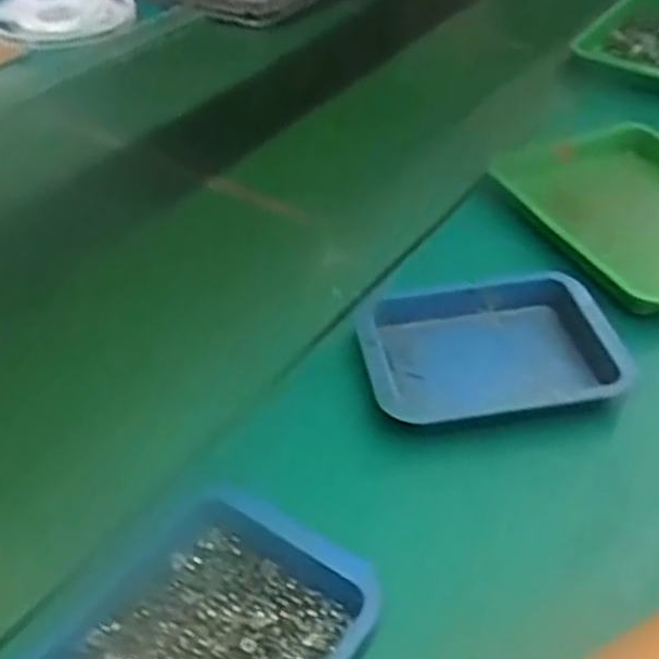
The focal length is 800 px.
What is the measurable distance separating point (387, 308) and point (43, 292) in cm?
37.8

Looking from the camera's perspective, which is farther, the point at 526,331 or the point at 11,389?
the point at 11,389

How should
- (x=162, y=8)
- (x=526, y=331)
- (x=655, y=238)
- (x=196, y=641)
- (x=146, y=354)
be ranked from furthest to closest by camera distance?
(x=162, y=8) → (x=146, y=354) → (x=655, y=238) → (x=526, y=331) → (x=196, y=641)

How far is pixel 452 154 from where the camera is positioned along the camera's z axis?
0.824 m

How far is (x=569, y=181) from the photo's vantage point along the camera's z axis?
645 millimetres

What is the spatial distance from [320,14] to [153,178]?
55.3cm

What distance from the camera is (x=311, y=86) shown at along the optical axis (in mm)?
1250

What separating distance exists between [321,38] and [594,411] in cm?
85.5

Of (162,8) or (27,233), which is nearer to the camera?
(27,233)

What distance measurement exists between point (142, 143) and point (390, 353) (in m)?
0.300

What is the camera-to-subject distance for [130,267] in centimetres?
74.3

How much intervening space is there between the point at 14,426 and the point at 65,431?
0.048 metres

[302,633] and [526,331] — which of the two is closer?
[302,633]

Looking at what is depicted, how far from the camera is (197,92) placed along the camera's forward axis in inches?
39.06

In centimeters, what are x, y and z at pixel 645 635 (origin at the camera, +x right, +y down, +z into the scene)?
(12.2, 11.8, 31.6)

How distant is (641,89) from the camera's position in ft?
2.604

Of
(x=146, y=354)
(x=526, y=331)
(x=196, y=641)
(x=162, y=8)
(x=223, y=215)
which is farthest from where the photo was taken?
(x=162, y=8)

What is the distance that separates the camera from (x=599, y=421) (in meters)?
0.472

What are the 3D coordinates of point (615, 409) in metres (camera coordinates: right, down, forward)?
(0.166, 0.046, 0.470)

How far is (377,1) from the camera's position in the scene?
107.8 centimetres

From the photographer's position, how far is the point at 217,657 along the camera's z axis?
14.56 inches

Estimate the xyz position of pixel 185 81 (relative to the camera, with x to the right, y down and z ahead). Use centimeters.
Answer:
(-17.7, -30.5, 97.7)

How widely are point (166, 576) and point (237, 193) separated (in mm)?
365
